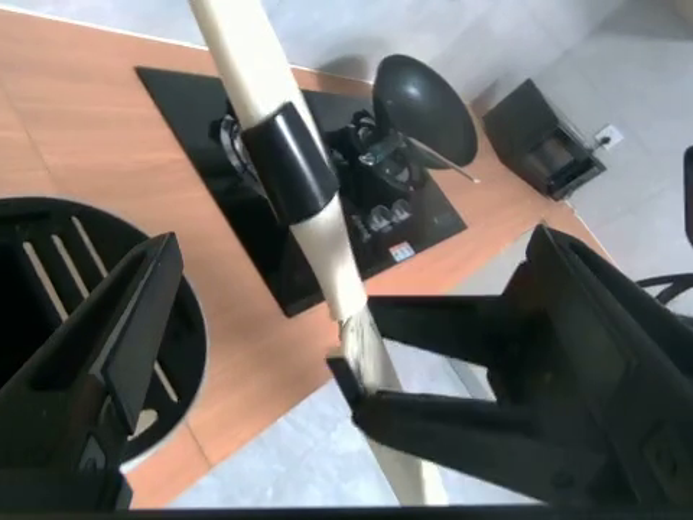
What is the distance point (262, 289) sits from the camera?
61.9 centimetres

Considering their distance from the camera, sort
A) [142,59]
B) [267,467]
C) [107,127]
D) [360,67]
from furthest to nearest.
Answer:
[267,467] → [360,67] → [142,59] → [107,127]

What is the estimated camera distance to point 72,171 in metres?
0.49

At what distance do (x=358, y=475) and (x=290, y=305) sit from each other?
3.561 feet

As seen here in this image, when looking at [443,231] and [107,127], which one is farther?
[443,231]

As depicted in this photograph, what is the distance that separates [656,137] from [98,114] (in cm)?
145.4

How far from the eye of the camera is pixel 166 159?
0.61 m

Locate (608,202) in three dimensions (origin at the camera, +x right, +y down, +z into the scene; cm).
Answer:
(81.8, -17.8, 149.3)

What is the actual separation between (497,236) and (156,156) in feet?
2.94

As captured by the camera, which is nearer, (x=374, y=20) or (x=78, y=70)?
(x=78, y=70)

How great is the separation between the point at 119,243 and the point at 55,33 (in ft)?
1.63

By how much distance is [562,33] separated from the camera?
1400 millimetres

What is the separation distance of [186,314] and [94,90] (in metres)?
0.47

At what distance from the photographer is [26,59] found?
523mm

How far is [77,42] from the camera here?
601 mm

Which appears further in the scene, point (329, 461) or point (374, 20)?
point (329, 461)

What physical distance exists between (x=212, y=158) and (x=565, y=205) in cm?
125.0

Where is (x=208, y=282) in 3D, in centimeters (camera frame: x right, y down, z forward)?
(-16.4, 2.7, 55.0)

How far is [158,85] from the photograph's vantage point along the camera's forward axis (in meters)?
0.66

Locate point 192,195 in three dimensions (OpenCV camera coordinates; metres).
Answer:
(-0.202, -0.085, 0.609)

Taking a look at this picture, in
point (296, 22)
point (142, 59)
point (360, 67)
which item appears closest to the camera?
point (142, 59)

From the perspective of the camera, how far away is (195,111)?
2.298 ft

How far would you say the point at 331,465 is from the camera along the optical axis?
1.48 meters
